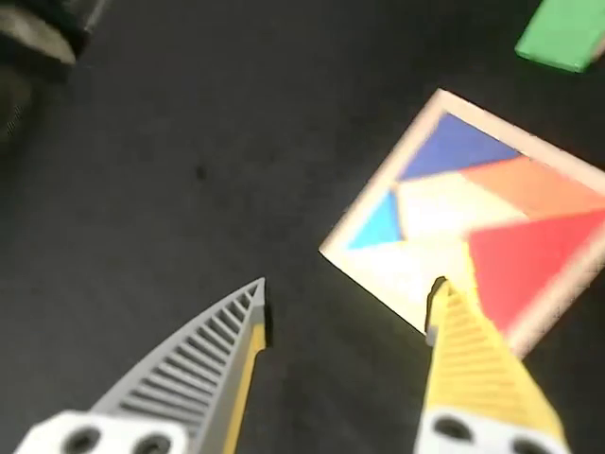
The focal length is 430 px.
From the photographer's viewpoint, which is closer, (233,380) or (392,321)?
(233,380)

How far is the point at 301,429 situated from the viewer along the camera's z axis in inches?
10.80

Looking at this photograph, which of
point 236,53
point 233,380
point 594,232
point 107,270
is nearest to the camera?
point 233,380

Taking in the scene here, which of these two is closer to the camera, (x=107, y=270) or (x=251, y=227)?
(x=251, y=227)

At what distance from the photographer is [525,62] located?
23.5 cm

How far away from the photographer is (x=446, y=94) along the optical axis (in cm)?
24.8

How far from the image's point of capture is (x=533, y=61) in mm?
234

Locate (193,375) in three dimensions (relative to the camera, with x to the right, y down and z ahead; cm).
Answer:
(-2.0, 3.2, 8.9)

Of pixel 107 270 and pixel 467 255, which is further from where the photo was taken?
pixel 107 270

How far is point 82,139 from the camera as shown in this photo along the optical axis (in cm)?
35.7

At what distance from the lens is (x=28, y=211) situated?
0.376 meters

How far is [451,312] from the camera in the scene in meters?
0.110

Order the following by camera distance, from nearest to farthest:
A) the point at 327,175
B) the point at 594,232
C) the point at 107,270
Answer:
1. the point at 594,232
2. the point at 327,175
3. the point at 107,270

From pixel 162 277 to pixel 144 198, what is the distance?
63mm

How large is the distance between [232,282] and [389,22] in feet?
0.642

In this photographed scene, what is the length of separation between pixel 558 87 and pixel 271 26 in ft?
0.591

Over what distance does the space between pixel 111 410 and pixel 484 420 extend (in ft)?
0.214

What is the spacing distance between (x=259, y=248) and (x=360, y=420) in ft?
0.407

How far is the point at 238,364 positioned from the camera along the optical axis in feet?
0.324

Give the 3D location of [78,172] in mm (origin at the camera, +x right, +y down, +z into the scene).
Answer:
(-176, -41, 356)

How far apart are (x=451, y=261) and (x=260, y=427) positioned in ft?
0.537

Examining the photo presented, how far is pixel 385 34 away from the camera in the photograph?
265 millimetres

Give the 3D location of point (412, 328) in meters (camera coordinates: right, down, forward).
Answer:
(0.071, 0.062, 0.252)
